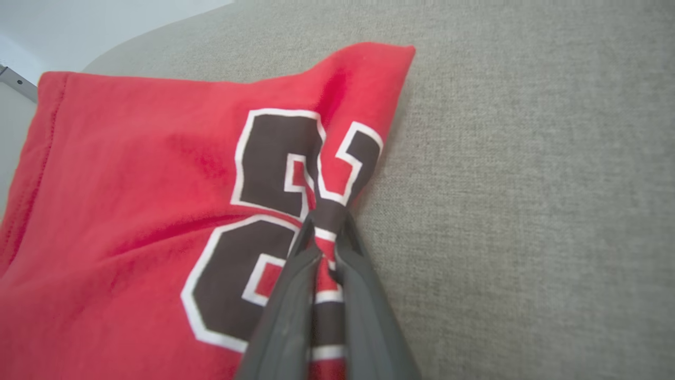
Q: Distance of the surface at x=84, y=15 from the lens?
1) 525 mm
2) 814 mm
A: 1)
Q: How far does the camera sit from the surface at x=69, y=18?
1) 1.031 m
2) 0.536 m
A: 2)
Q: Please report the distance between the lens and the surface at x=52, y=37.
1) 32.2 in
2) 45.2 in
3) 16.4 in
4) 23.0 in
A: 4)
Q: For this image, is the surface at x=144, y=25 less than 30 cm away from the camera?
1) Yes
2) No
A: 2)
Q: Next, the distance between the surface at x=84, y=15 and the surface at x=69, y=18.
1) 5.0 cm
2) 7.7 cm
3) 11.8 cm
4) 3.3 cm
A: 1)
